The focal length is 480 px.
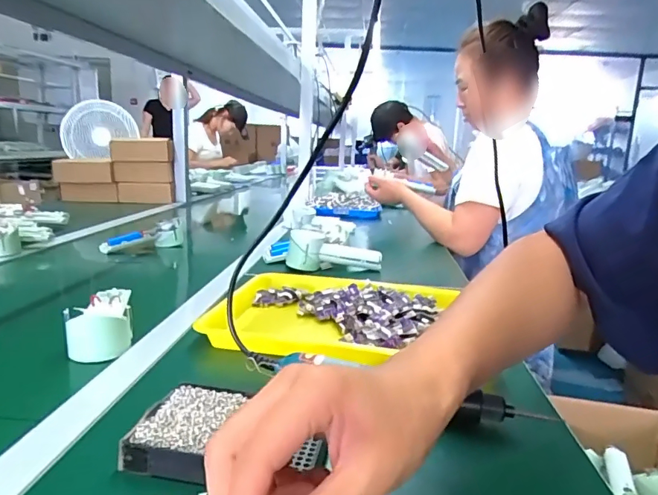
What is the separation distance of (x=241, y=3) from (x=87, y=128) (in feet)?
5.088

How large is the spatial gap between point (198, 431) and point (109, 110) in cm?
220.0

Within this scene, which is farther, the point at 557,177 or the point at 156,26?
the point at 156,26

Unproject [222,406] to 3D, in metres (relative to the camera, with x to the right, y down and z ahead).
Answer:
(-0.086, 0.128, 0.386)

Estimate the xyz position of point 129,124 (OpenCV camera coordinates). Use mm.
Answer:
(-981, -605, 2359)

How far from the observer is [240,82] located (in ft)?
6.725

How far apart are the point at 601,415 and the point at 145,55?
145.6cm

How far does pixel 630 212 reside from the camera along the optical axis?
333 millimetres

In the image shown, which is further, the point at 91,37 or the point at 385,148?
the point at 385,148

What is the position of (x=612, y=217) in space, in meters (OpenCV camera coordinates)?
(0.206, -0.022, 0.350)

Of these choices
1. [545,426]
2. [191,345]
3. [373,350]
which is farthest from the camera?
[191,345]

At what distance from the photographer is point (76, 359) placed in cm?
51.2

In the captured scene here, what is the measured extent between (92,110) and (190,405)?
6.964ft

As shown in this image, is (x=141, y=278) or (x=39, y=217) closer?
(x=141, y=278)

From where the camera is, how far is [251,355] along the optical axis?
47.1 cm

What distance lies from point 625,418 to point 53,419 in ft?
3.492

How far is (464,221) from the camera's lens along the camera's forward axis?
1.100 meters

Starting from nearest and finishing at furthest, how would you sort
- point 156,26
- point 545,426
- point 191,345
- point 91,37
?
point 545,426
point 191,345
point 91,37
point 156,26

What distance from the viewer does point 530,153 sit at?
107.7 cm

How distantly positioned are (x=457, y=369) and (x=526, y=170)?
923 mm

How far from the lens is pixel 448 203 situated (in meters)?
1.223

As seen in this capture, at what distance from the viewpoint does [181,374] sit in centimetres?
49.1

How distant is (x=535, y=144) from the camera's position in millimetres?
1074
